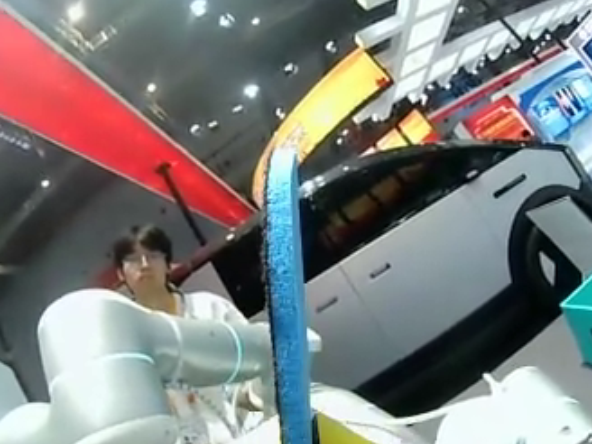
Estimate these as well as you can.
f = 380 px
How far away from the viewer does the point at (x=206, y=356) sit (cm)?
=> 45.1 cm
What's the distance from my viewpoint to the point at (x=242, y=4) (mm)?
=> 5137 mm
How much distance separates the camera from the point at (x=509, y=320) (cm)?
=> 237.0 cm
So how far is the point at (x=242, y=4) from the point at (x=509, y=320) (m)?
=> 5.402 m
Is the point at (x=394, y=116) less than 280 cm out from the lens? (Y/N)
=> N
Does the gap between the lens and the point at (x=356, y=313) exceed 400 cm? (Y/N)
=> N
